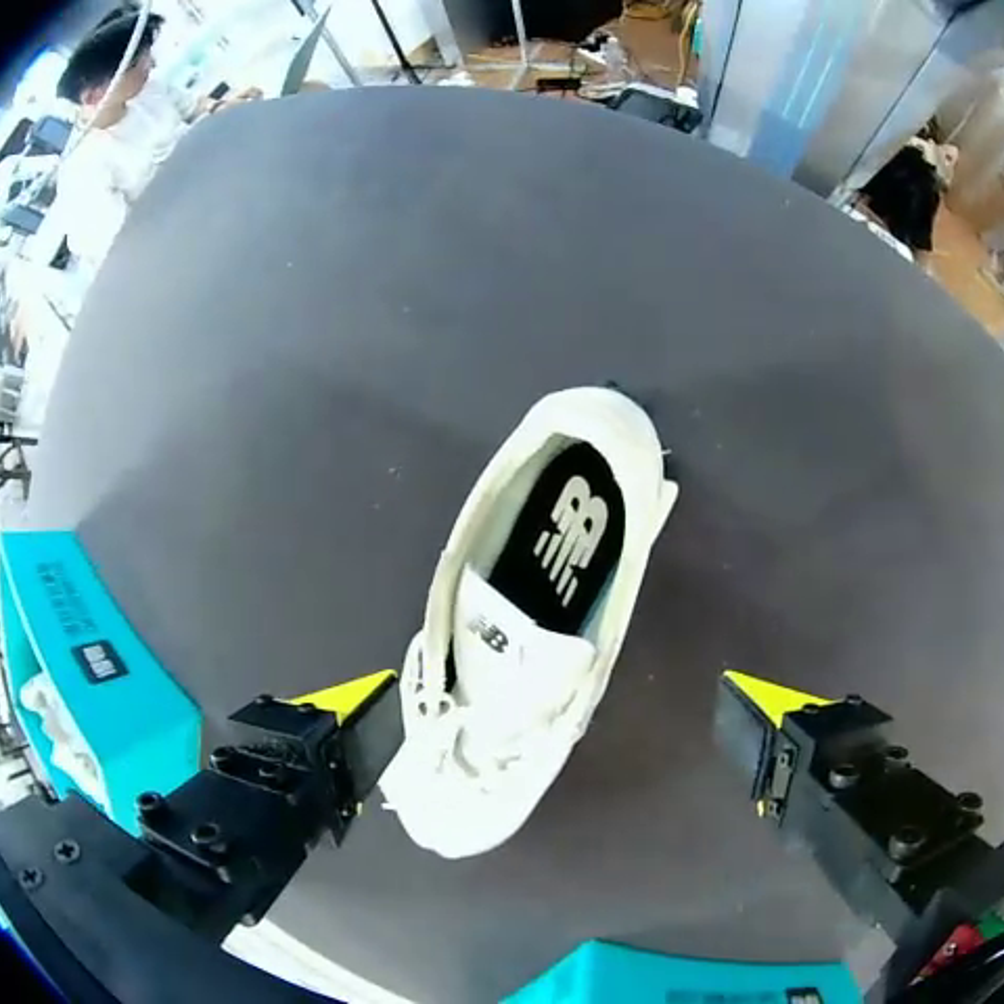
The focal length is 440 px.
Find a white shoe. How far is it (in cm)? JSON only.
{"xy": [534, 630], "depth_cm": 15.0}
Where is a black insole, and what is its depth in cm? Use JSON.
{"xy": [565, 534], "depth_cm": 21.8}
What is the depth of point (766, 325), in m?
0.250
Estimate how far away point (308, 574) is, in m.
0.272
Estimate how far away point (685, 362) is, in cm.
25.4
